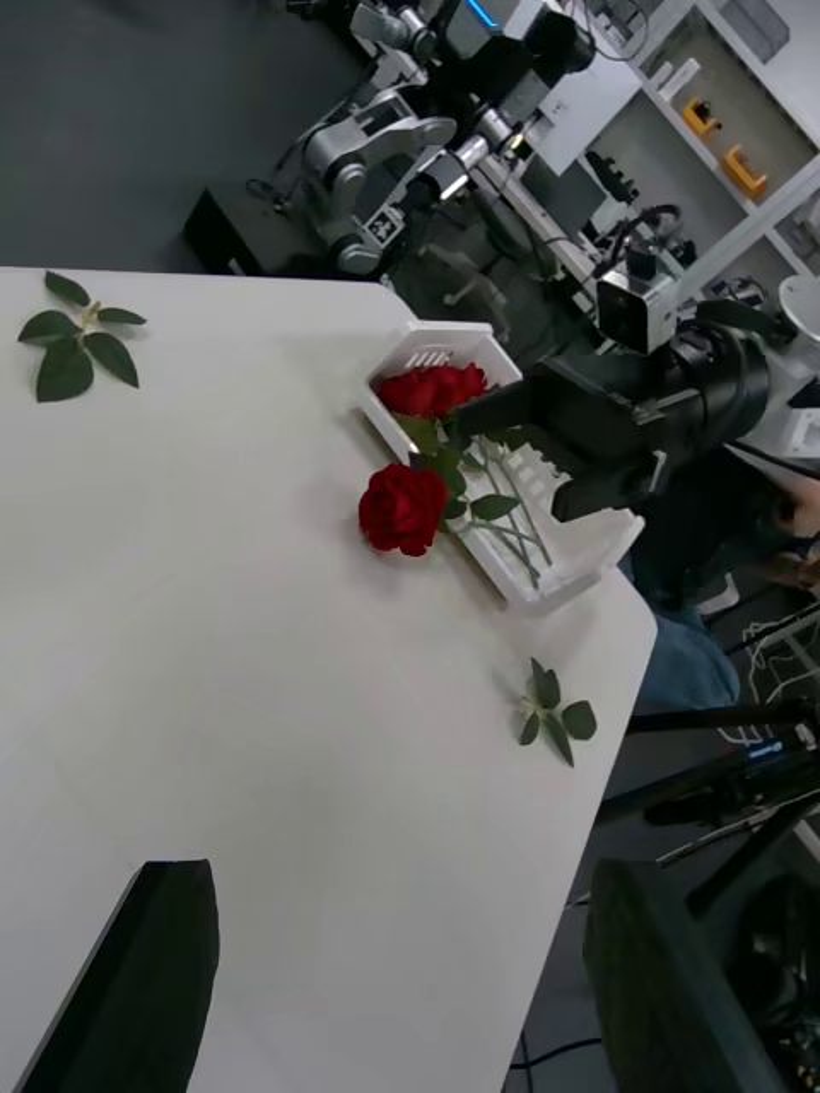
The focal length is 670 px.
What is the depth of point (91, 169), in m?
2.143
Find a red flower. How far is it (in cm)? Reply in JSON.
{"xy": [443, 388], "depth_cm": 82.8}
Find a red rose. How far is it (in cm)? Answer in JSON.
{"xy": [409, 509], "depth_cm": 64.3}
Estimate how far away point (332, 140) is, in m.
1.909
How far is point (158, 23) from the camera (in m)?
3.174
